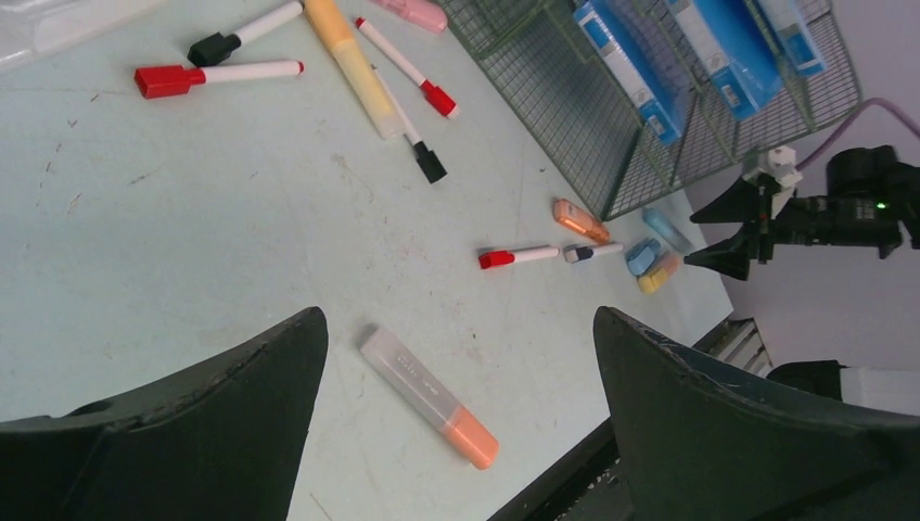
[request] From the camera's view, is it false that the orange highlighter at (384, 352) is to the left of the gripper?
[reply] No
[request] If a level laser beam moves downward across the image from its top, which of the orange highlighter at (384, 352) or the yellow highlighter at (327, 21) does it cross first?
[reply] The yellow highlighter
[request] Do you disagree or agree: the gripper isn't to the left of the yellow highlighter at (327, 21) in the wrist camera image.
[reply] Agree
